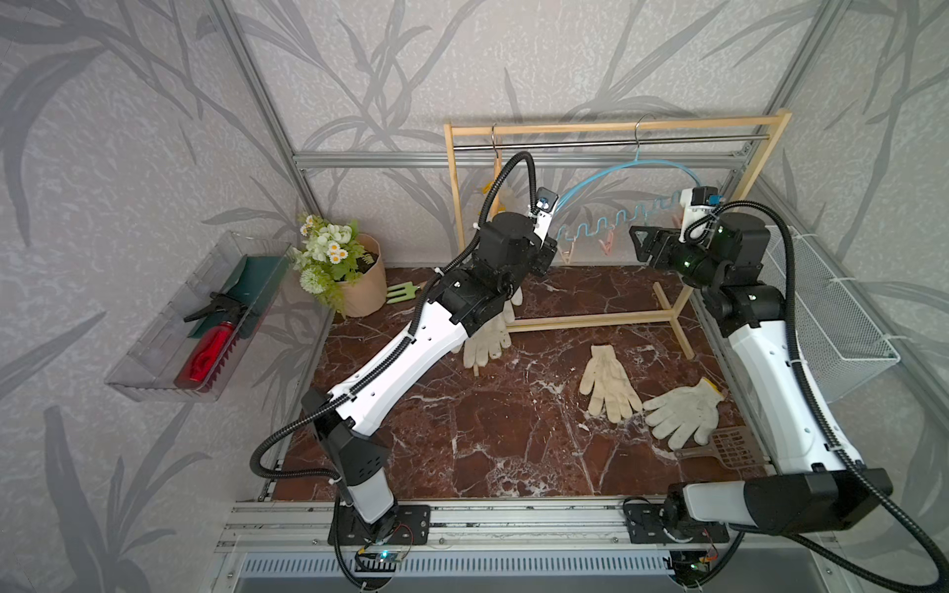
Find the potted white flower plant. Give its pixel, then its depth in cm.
(345, 266), 88.8 cm
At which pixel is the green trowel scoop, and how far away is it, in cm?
(248, 287), 73.9 cm
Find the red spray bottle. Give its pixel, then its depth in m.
(210, 351), 0.608 m
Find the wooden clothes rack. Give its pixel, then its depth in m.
(782, 116), 0.638 m
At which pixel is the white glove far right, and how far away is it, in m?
(677, 412), 0.906 m
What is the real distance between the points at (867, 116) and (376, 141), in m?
1.035
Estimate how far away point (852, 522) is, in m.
0.417
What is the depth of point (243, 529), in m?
0.757
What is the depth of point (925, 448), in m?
0.583
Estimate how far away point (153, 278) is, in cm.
59.8
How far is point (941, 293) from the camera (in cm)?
56.1
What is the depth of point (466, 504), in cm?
78.4
